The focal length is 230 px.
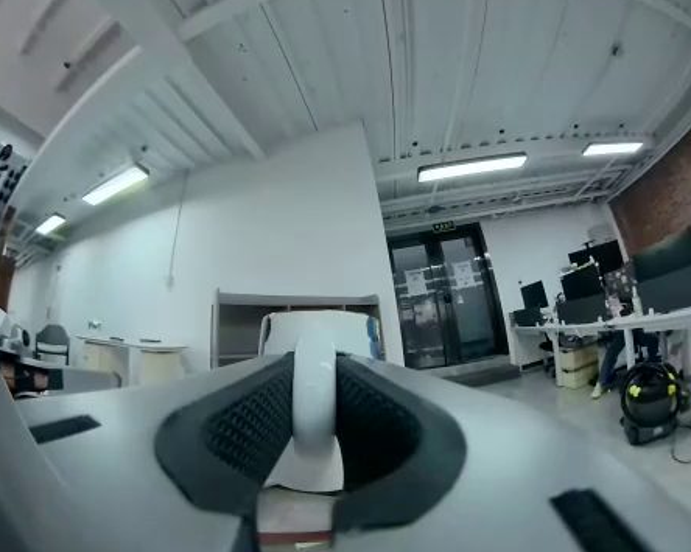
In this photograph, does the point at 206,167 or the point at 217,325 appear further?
the point at 206,167

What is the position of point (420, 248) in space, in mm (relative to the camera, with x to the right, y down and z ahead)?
(1407, -494, 4289)

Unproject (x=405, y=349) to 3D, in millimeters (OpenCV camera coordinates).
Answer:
(1030, 1266, 4039)

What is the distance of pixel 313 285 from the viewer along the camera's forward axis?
5.299 ft

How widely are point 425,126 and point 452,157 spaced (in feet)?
2.033

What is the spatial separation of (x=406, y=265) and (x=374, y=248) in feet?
9.390

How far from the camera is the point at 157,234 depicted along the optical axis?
2022 millimetres

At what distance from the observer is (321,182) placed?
5.794 ft

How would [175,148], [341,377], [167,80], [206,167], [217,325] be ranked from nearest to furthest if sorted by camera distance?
[341,377], [217,325], [167,80], [175,148], [206,167]

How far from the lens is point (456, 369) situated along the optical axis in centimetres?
369.6

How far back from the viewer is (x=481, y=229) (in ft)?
13.246

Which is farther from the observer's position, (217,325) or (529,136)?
(529,136)

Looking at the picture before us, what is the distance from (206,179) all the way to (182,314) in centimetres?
137.8

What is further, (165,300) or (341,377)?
(165,300)

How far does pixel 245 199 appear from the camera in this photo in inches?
73.88

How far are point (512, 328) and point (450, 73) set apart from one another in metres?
3.771

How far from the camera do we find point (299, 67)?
1255 millimetres

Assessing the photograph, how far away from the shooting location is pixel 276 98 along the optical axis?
4.864ft

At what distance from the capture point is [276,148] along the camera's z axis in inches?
76.20

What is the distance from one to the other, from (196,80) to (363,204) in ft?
4.796

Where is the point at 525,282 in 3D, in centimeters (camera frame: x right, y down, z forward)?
(315.1, 20.8, 369.7)

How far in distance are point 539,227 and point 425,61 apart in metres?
3.968

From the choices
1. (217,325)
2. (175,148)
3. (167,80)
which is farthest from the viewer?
(175,148)
